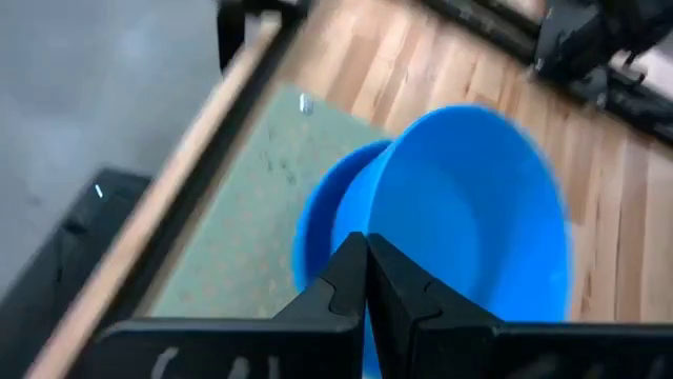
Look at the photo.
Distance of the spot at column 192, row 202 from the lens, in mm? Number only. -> 328
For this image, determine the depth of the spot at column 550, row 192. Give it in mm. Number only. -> 166
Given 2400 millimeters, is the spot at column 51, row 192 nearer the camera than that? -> yes
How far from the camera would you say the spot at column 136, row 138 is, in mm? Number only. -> 1141
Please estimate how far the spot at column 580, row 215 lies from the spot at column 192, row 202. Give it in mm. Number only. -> 485
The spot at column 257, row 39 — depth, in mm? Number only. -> 393
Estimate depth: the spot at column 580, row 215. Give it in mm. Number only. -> 455
